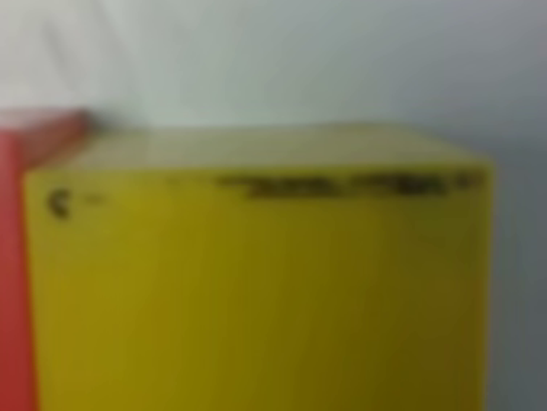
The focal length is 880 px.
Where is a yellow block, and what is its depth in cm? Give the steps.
Location: (260, 298)
Endpoints: (37, 355), (483, 356)
Size in the image = √((483 − 37)² + (356 − 355)²) = 446 px
True size ≈ 3.7 cm
Depth = focal length × true size ÷ size in the image = 880 × 3.7 ÷ 446 = 7.3 cm
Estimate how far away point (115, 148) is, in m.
0.087
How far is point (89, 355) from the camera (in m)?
0.073
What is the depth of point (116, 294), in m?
0.072
